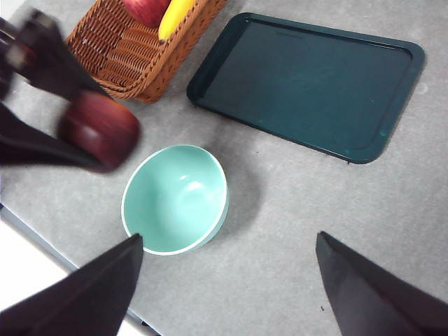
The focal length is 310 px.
The true length of the dark flat tray, not its pixel size, is 27.0 centimeters.
Comparing the bowl with the plum, the object at greater depth is the bowl.
The dark flat tray is at a depth of 39.2 centimeters.
